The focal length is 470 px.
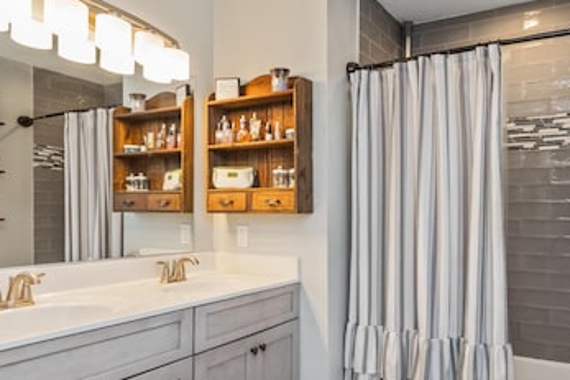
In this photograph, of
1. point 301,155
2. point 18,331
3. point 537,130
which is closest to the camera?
point 18,331

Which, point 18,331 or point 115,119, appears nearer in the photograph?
point 18,331

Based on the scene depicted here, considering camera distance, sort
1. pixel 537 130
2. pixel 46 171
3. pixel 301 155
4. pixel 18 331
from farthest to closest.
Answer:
pixel 537 130, pixel 301 155, pixel 46 171, pixel 18 331

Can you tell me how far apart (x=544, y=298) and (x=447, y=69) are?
5.25ft

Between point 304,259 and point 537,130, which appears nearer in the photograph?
point 304,259

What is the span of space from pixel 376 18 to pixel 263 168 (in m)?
1.26

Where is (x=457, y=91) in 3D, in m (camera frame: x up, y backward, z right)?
(0.48, -2.30, 0.84)

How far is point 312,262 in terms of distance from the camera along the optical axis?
2445 mm

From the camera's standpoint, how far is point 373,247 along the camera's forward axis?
2440 millimetres

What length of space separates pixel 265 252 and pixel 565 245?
6.03 ft

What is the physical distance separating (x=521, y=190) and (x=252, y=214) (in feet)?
5.72

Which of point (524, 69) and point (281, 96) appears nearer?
point (281, 96)

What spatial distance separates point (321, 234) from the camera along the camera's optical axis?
2.43m

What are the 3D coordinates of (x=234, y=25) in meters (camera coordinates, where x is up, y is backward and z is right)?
(0.94, -2.76, -0.29)

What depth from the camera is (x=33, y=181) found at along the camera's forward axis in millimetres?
1948

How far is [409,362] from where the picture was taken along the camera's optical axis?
2318mm

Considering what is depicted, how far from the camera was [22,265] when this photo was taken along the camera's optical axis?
1858 millimetres

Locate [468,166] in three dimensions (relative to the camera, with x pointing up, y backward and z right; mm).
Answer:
(109, -2300, 906)

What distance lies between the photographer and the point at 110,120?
2303 mm

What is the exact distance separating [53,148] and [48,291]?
1.98ft

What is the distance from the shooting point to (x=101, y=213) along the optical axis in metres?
2.20

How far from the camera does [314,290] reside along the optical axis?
244cm

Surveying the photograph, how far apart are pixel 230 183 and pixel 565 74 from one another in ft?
7.01
